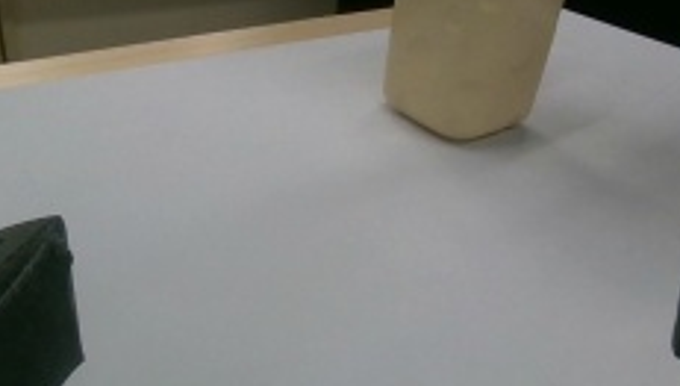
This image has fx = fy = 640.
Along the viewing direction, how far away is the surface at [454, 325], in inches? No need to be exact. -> 10 in
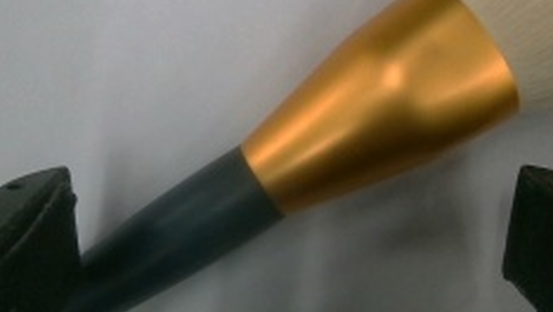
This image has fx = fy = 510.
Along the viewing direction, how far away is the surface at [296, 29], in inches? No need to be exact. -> 4 in
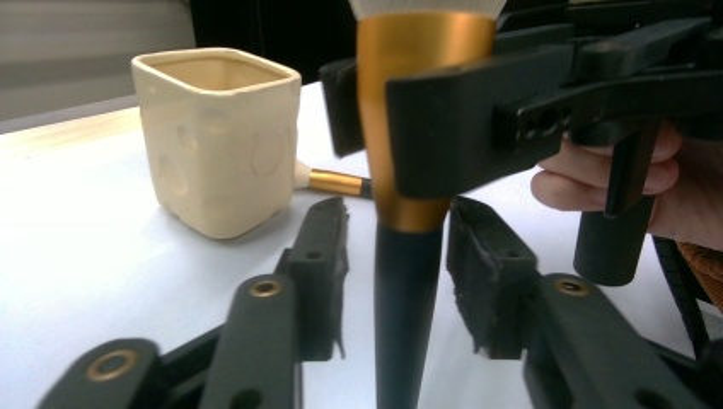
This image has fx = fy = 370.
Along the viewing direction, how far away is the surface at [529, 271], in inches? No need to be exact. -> 3 in
